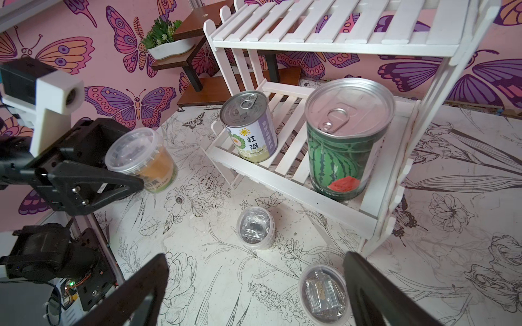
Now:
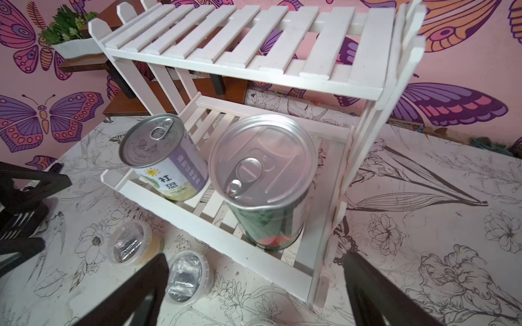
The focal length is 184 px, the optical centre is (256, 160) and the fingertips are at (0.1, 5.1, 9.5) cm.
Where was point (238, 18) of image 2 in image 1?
[318, 7]
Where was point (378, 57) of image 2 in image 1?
[454, 21]
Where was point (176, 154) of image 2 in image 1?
[262, 119]
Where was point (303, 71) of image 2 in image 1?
[385, 38]
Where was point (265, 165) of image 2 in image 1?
[349, 112]
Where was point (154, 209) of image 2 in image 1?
[237, 167]
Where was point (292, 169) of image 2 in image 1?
[373, 114]
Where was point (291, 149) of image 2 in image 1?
[370, 101]
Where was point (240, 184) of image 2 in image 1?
[330, 124]
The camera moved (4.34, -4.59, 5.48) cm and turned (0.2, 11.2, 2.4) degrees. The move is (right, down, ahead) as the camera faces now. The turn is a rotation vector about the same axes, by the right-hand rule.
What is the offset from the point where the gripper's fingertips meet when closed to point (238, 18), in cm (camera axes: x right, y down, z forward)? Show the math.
Match in image 1: (318, 7)
Lens distortion: small
Without the rotation = (318, 7) rotated by (-0.2, -11.2, -2.4) degrees = (274, 13)
Disparity in x = 274 - 238 = 36 px
Pixels from centre = 274 - 256 = 18 px
Depth = (focal length * move right - pixels from centre * move ahead) / disparity = (184 * 4.34 - 18 * 5.48) / 36 = (798.56 - 98.64) / 36 = 699.92 / 36 = 19.4 cm
Right of the camera ~ -1.9 cm
Down from the camera ~ -14.0 cm
From the fingertips = (right, down, depth) - fingertips = (-1.9, -14.0, 19.4) - (0.1, 5.1, 9.5) = (-2.0, -19.1, 9.9) cm
If I closed now, would that point be between the fingertips? no
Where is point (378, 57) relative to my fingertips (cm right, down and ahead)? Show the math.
Match in image 1: (454, 21)
Lens distortion: small, but non-square pixels can throw off triangulation
Depth by eye ~ 12.2 cm
Right of the camera ~ 8.1 cm
Down from the camera ~ -6.4 cm
From the fingertips = (right, down, depth) - fingertips = (8.1, -6.4, 12.2) - (0.1, 5.1, 9.5) = (8.0, -11.5, 2.7) cm
If I closed now, would that point be between the fingertips? no
